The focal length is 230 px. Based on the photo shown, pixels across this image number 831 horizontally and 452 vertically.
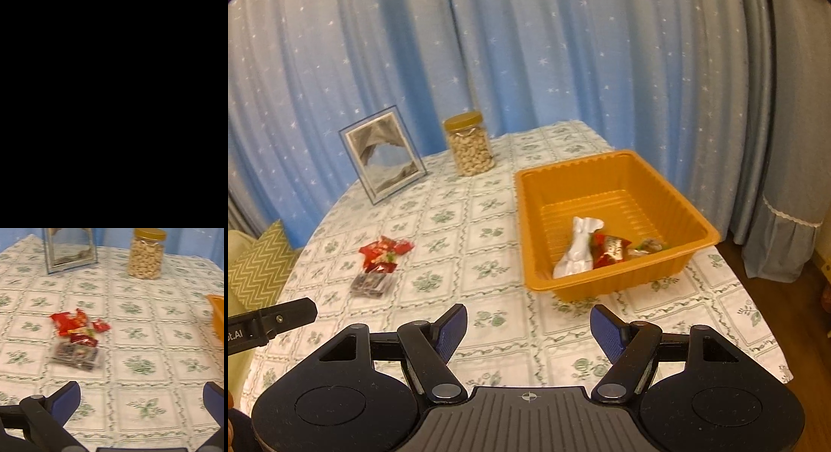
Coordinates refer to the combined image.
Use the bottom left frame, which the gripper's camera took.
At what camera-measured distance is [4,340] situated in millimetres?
404

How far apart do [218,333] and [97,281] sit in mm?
334

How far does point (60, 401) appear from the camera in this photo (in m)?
0.112

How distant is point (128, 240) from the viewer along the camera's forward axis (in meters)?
0.859

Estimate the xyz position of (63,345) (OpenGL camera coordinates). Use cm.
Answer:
(-8.1, -0.9, -38.2)

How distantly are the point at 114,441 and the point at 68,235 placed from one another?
532 mm

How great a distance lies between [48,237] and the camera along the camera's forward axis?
555 millimetres

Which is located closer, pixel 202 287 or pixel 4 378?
pixel 4 378

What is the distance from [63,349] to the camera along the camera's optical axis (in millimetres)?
374

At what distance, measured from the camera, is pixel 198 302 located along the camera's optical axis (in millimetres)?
570

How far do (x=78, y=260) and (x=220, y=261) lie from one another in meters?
0.729

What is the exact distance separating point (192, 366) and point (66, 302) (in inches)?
11.92

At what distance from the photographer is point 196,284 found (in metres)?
0.657

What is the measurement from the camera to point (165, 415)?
1.035 feet

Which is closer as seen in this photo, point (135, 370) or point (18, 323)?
point (135, 370)

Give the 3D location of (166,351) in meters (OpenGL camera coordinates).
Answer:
(0.098, -0.022, -0.422)

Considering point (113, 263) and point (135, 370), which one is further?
point (113, 263)
